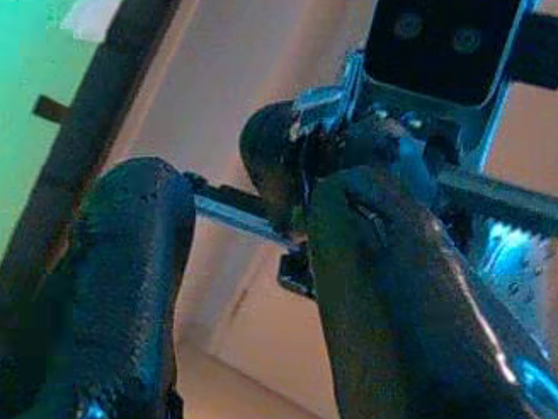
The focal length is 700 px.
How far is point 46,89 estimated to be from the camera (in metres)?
0.550

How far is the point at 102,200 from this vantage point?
83 mm

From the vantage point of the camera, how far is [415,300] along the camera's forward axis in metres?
0.070

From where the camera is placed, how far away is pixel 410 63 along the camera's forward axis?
0.752ft

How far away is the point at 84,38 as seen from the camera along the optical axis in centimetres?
57.4

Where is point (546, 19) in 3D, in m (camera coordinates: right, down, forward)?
(0.085, -0.061, 0.226)

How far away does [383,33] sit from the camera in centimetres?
22.8

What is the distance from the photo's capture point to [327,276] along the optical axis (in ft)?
0.287

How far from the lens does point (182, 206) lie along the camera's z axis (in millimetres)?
91

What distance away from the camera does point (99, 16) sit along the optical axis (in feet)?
1.915
